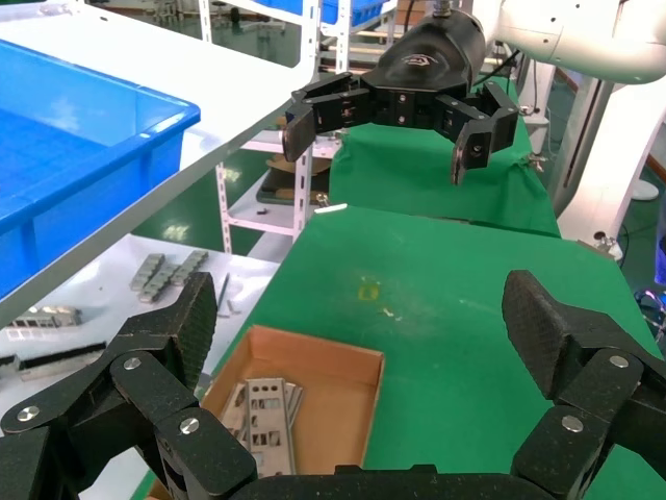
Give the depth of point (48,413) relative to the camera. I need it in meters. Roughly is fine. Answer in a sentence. Point (48,413) appears at a camera distance of 0.09m.
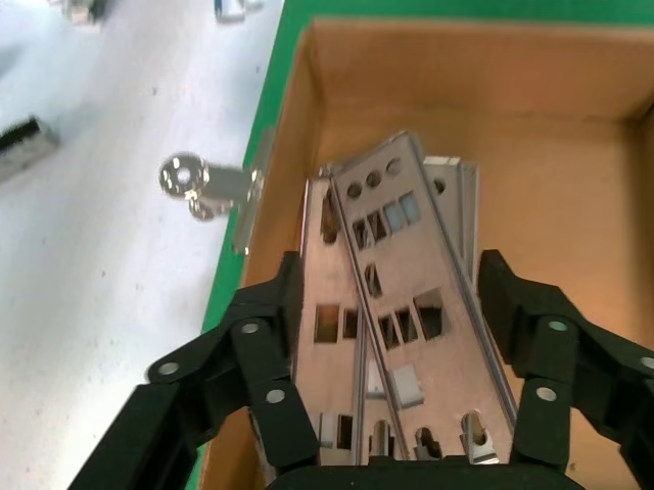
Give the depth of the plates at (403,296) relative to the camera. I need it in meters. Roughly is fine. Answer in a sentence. The plates at (403,296) appears at a camera distance of 0.20m.
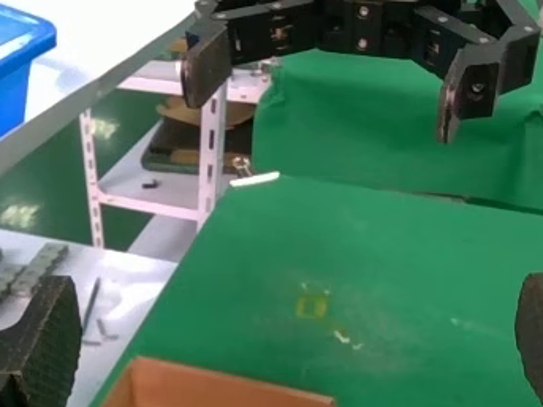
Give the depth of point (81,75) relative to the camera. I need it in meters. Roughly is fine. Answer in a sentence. Point (81,75) appears at a camera distance of 0.55m.
